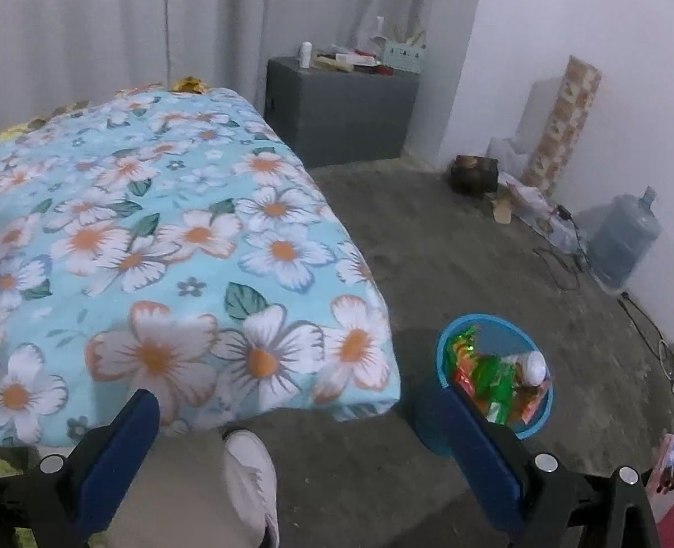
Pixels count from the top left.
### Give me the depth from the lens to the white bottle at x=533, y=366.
about 0.535 m

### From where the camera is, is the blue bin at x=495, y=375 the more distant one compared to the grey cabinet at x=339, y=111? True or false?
false

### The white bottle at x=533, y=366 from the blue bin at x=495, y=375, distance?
about 0.077 m

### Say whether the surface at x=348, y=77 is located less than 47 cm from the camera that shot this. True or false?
false

